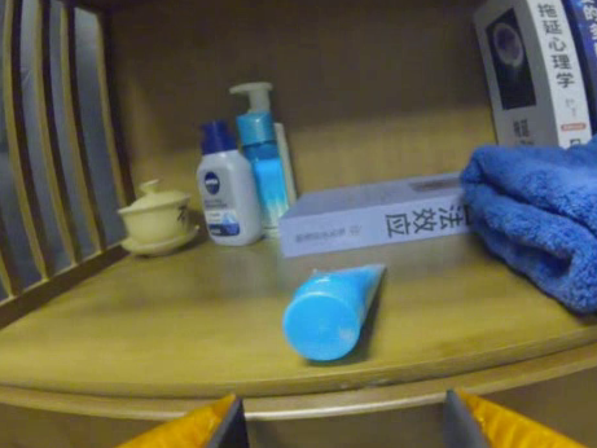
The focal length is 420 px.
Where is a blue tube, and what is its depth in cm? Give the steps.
Location: (332, 311)
Edges: (296, 292), (365, 319)
Span in the image = sqrt((365 - 296)^2 + (319 - 292)^2) = 74 px
Actual span: about 3.0 cm
Depth = focal length * actual span / span in the image = 420 * 3.0 / 74 = 17.0 cm
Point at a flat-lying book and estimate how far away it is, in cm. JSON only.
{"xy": [372, 215], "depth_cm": 32.8}
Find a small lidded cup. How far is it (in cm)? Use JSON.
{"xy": [157, 215], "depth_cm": 39.8}
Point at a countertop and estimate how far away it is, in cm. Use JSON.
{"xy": [132, 329], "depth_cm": 23.2}
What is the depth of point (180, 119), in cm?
47.3
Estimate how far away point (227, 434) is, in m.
0.12
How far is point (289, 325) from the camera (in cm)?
16.6
